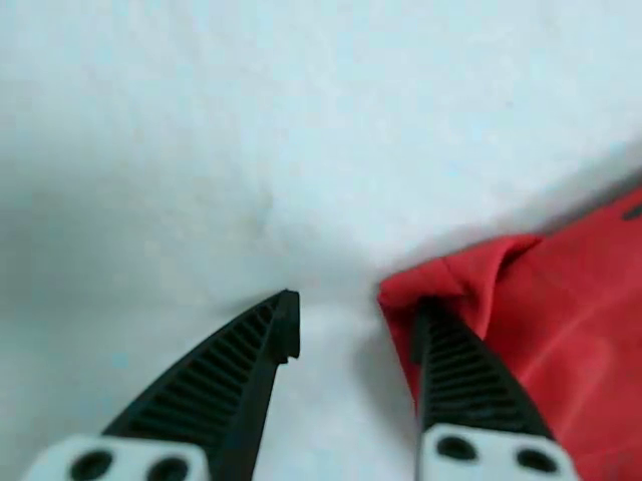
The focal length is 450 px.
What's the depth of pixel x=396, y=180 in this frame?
Around 12.1 cm
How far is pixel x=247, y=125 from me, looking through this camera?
Around 11.1 cm
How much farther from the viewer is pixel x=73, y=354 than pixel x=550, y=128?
Around 2.3 cm
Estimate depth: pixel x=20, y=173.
Around 11.3 cm
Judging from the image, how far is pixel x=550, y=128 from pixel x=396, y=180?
Around 4.1 cm
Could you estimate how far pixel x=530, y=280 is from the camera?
Around 13.2 cm
